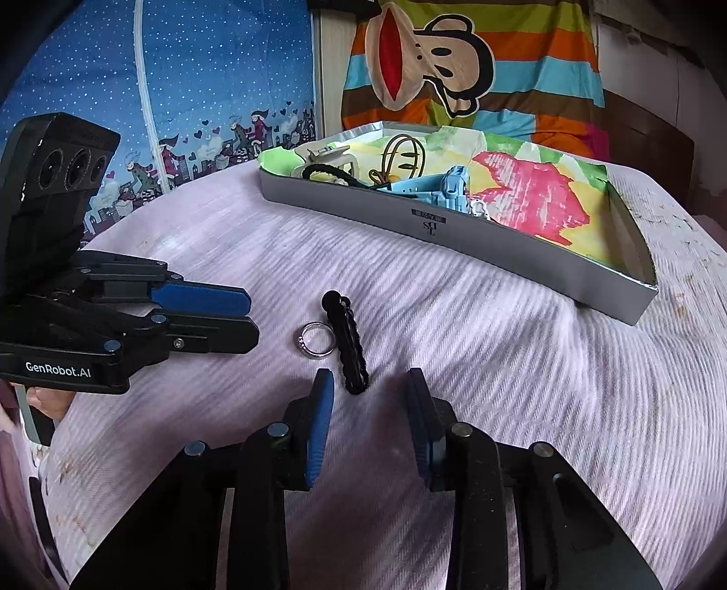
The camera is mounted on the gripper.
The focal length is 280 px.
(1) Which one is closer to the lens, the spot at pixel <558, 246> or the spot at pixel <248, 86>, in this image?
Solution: the spot at pixel <558, 246>
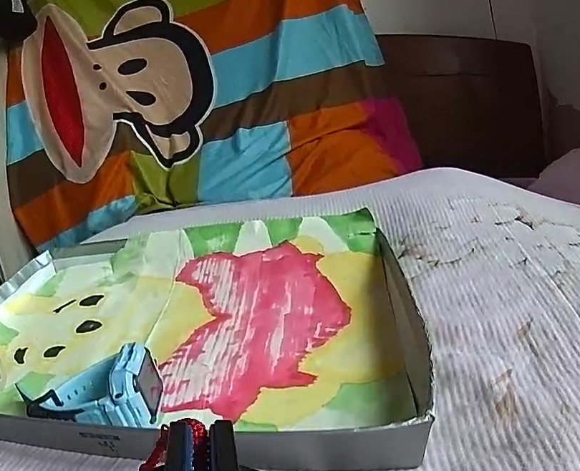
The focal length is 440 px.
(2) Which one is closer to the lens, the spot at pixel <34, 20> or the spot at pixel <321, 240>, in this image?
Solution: the spot at pixel <321, 240>
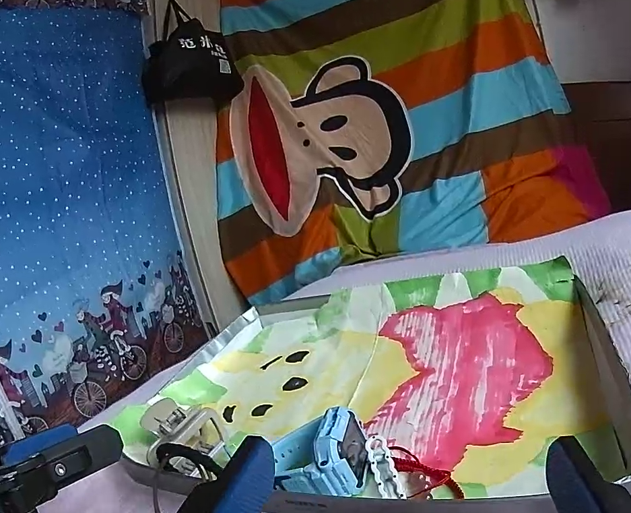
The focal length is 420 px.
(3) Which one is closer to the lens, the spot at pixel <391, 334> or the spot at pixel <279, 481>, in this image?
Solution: the spot at pixel <279, 481>
